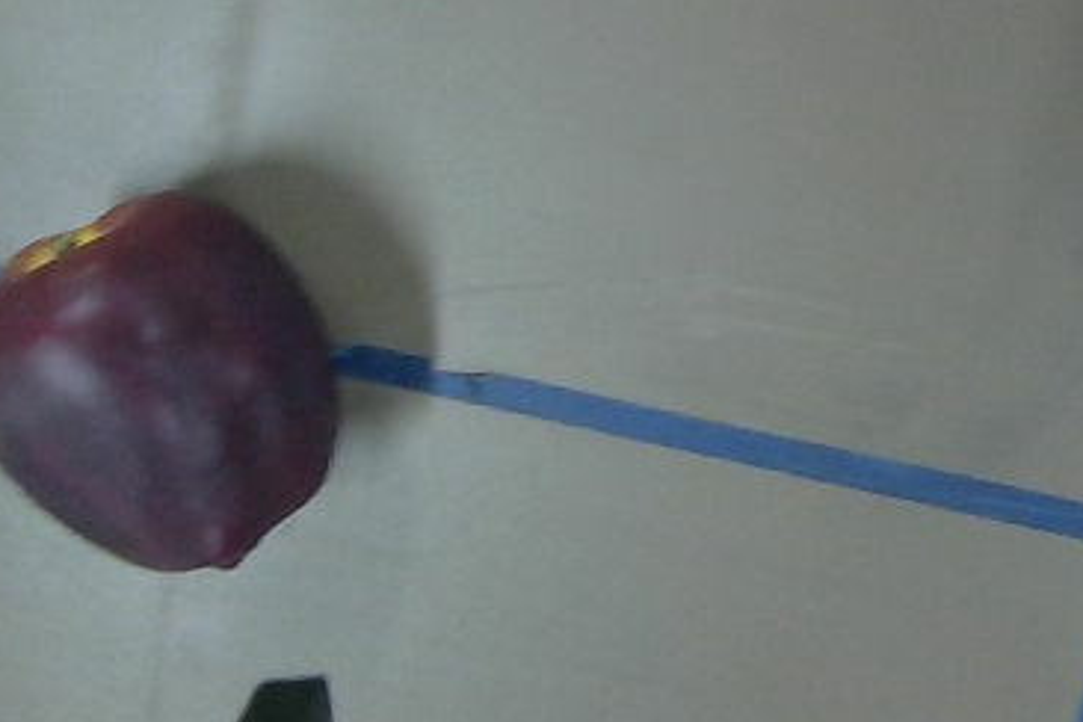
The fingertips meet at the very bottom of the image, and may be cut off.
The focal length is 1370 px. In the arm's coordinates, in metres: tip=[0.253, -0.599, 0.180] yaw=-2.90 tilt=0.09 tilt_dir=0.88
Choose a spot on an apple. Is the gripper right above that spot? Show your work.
Apple: at (146, 362)
Where the gripper would land: (746, 327)
Error right in the picture ≈ -0.129 m
Error up in the picture ≈ 0.006 m (measured in the arm's xy plane; from this camera angle, the point appears below the landing spot)
Picture right, in the arm's axes = (cos(yaw), sin(yaw)) = (cos(-2.90), sin(-2.90)) = (-0.971, -0.239)
Picture up, in the arm's axes = (-sin(yaw), cos(yaw)) = (0.239, -0.971)
Move = error right × picture right + error up × picture up = -0.129 × (-0.971, -0.239) + 0.006 × (0.239, -0.971) = (0.127, 0.025) m
Goal = tip + move = (0.253, -0.599) + (0.127, 0.025) = (0.380, -0.574) m
Distance to move = √(0.127² + 0.025²) = 0.129 m
Lined up (within 0.02 m)? 0.129 ≥ 0.02, so no
